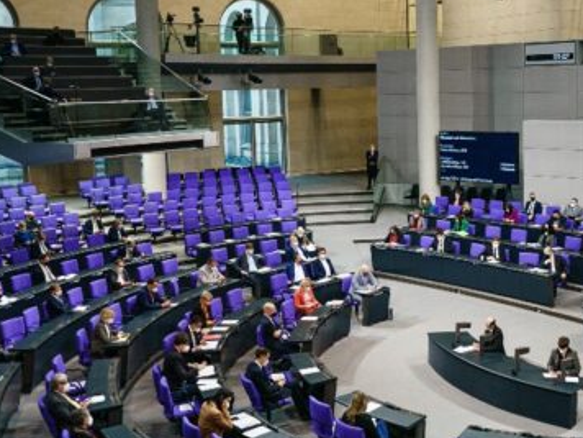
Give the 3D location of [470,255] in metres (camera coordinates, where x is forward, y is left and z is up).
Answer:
(17.40, -3.78, -0.76)

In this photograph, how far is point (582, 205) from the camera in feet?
68.0

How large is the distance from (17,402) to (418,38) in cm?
1559

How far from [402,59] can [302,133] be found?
6964 mm

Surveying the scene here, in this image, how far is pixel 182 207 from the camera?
21.8 m

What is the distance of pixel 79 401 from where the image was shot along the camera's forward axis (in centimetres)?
1034

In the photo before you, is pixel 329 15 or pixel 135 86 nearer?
pixel 135 86

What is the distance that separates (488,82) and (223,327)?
14143mm

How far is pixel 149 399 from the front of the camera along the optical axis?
39.0 feet

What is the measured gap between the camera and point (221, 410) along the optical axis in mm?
9130

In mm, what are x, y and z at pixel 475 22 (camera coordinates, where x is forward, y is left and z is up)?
(27303, -6179, 6586)

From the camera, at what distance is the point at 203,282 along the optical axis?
15110mm

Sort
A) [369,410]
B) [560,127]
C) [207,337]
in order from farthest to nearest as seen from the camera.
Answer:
[560,127]
[207,337]
[369,410]

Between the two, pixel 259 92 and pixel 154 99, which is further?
pixel 259 92

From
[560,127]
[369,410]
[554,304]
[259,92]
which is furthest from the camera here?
[259,92]

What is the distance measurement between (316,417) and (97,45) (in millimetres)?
18099

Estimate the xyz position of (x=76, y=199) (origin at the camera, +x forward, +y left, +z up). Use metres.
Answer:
(27.91, 6.77, 0.68)

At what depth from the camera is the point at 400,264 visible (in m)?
18.2

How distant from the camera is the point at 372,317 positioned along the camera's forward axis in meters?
15.0

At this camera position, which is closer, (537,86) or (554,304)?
(554,304)

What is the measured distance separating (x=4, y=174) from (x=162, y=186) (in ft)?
19.3

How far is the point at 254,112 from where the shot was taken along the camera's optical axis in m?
31.9

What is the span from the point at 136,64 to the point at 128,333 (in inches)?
517
